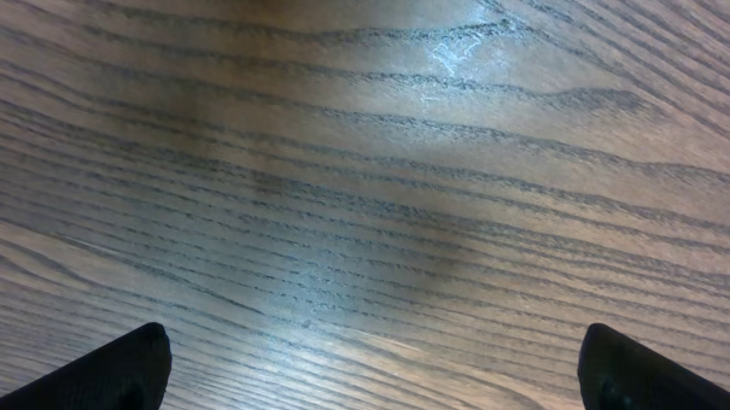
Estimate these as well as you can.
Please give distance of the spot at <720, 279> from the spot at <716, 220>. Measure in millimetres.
29

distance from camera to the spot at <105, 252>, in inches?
5.3

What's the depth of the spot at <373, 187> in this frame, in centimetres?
13.2

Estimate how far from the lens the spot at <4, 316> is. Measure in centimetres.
14.0

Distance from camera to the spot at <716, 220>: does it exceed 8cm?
Yep.

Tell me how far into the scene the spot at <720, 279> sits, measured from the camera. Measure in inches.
6.1

